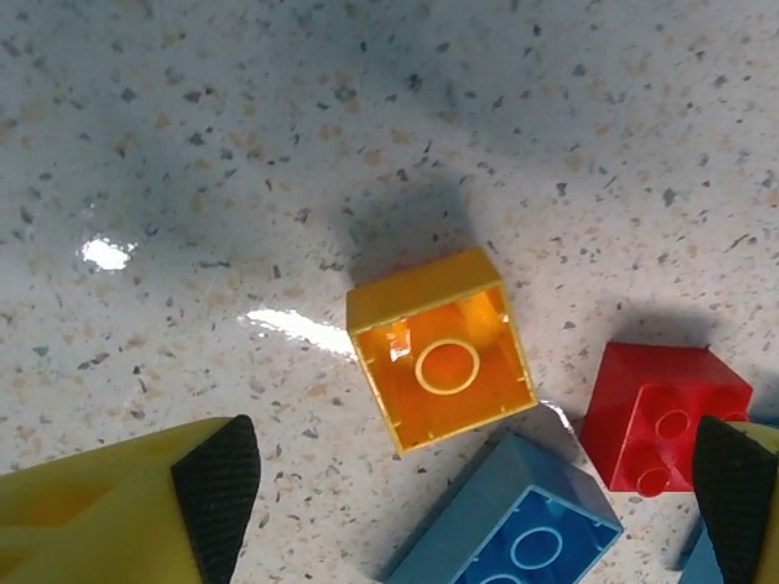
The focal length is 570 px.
If the gripper ignored the item closer to the image's top edge, which of the blue brick at (505, 533) or the red brick at (668, 416) would it pick?
A) the red brick
B) the blue brick
-> B)
Suppose a detector swapped the horizontal pixel positions of the red brick at (668, 416) and the blue brick at (505, 533), with x growing rightward. Would the x-value it gives the blue brick at (505, 533) be too small or too large?
A) too small
B) too large
-> B)
Once the picture is rotated 180 degrees, which would have the smaller top-origin y pixel value, the red brick at (668, 416) or the blue brick at (505, 533)?
A) the blue brick
B) the red brick
-> A)
Does a push to the right in the image carry the red brick at (668, 416) away from or toward the blue brick at (505, 533)?
A) away from
B) toward
-> A)
